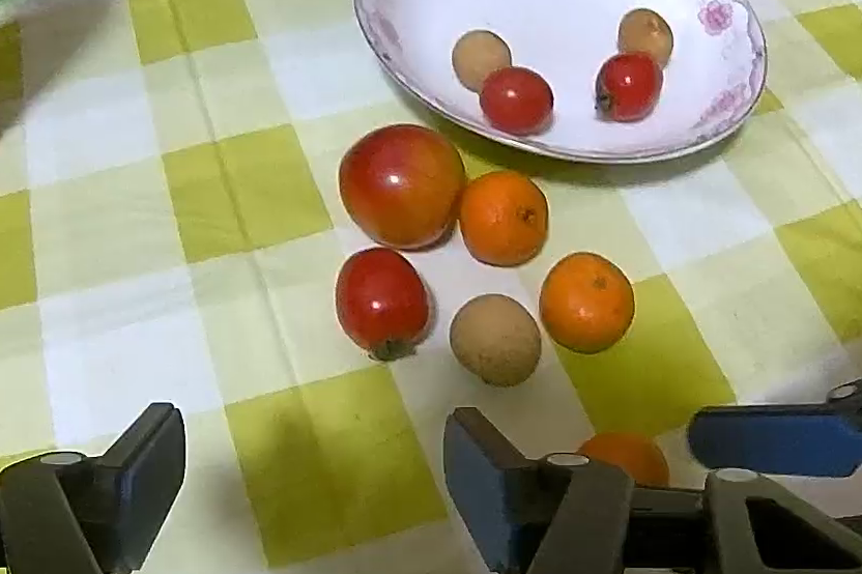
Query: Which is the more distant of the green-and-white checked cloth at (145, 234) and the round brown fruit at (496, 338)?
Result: I'd go with the green-and-white checked cloth.
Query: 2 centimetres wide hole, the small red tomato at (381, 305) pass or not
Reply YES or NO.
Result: NO.
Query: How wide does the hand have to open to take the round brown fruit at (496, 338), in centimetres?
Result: 3.2 centimetres, roughly.
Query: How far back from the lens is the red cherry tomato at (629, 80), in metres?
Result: Around 0.289 metres.
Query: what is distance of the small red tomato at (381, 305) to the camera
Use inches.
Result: Maybe 9.5 inches.
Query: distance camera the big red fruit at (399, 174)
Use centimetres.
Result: I'd say 25.7 centimetres.
